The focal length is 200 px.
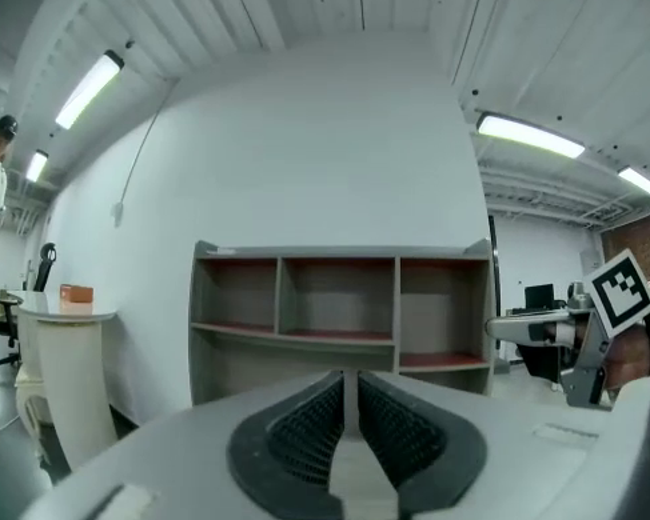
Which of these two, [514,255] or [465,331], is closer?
[465,331]

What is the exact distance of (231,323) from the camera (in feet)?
1.962

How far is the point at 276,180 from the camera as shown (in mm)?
721

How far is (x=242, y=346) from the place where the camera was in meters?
0.616

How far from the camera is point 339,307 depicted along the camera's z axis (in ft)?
1.899

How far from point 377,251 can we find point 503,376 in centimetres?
326.5

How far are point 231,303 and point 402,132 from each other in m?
0.866

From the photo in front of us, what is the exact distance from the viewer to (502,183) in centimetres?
204.4

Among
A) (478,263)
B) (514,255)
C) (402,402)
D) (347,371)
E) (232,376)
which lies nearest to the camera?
(402,402)

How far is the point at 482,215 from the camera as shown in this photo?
540mm

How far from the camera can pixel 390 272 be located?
1.856 feet

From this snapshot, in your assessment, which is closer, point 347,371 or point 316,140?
point 347,371

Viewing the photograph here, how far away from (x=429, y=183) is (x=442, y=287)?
34.9 centimetres

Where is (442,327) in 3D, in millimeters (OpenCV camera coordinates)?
(338, 194, 503)

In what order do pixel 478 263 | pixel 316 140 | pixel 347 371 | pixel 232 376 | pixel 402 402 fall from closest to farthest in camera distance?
pixel 402 402 → pixel 478 263 → pixel 347 371 → pixel 232 376 → pixel 316 140

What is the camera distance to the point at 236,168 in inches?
30.55

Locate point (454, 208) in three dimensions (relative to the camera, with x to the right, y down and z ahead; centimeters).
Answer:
(41.4, -17.3, 56.7)

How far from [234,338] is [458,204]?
866 mm

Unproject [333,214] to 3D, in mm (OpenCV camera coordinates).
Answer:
(25, -150, 648)

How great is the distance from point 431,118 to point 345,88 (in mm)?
406

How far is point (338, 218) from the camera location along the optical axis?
0.641m

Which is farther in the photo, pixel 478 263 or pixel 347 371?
pixel 347 371

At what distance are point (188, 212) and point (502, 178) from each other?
325.7 centimetres
